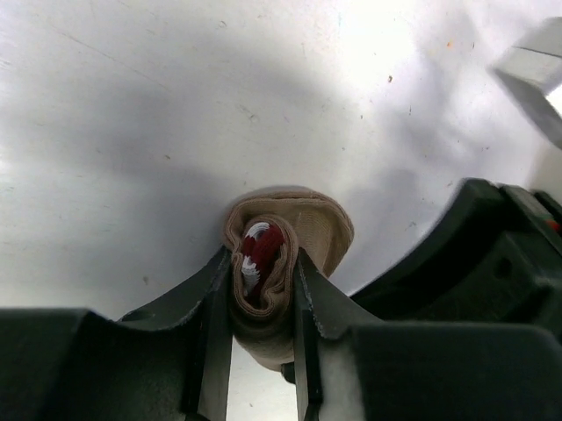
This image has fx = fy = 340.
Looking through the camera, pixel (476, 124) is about 9 inches away.
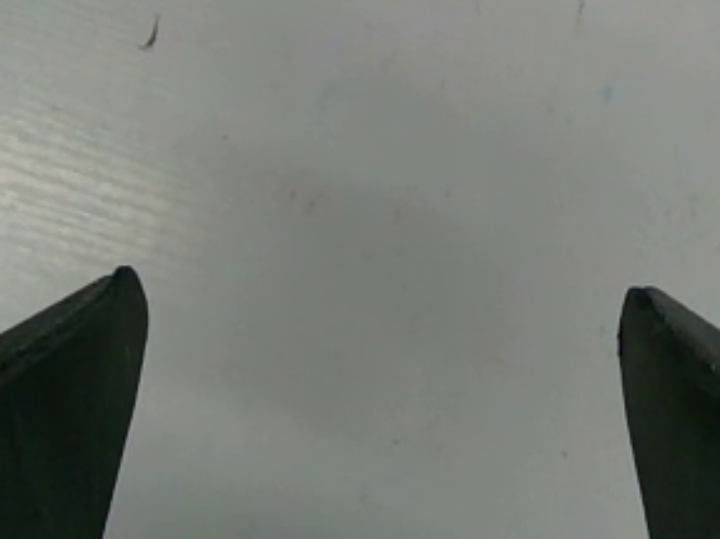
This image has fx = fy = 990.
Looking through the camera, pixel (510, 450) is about 14 inches away.
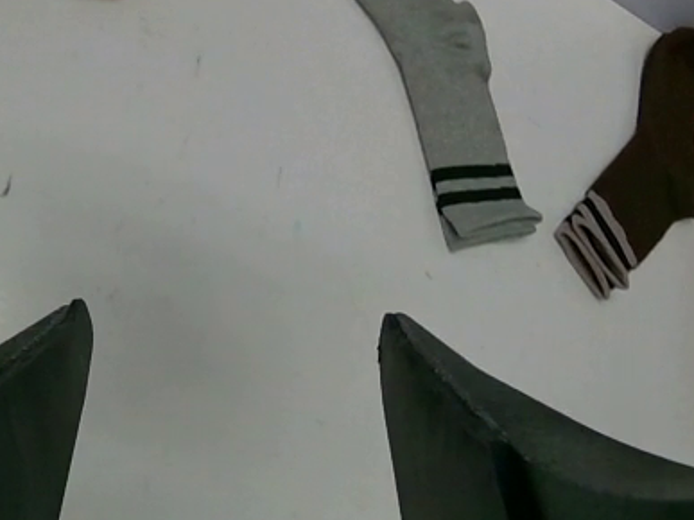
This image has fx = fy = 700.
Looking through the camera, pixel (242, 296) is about 16 inches away.
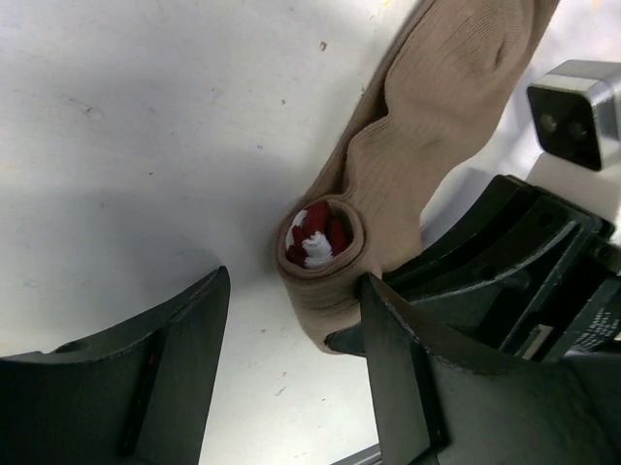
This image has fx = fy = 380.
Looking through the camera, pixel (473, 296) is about 7 inches away.
